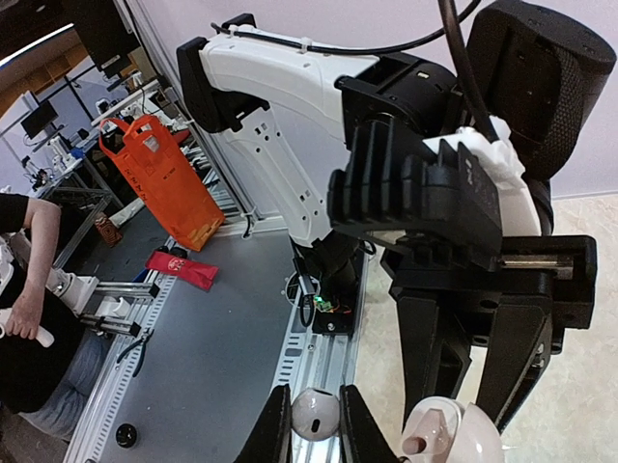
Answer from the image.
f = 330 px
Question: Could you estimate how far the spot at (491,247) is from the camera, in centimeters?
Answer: 8.2 centimeters or so.

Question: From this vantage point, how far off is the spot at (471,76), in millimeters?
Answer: It's roughly 76 millimeters from the lens.

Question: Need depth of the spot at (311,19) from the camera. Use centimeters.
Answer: Roughly 44.5 centimeters.

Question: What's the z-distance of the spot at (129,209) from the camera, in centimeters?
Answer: 298.6 centimeters, roughly.

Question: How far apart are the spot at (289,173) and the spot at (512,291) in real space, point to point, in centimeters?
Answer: Around 33.5 centimeters, point to point.

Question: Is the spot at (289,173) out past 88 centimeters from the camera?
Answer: nope

